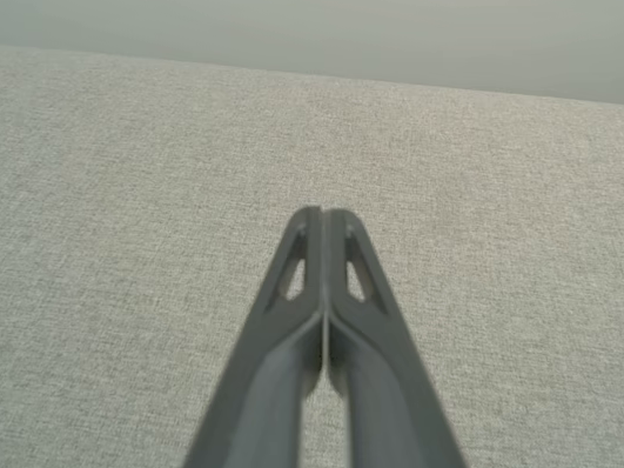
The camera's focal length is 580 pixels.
The spot at 152,115 has a depth from the camera of 377 mm.
From the viewpoint of this photo, the spot at 135,140 is 353 mm away.
The spot at 243,234 sits 298 mm from the camera.
The range from the camera to the spot at 383,84 is 451 mm.
The estimated depth of the spot at 350,167 from the camera is 346 mm.
Between the spot at 460,79 and the spot at 105,362, the greater distance from the camera belongs to the spot at 460,79.
The actual distance between the spot at 350,167 and the spot at 105,362 is close to 177 mm.
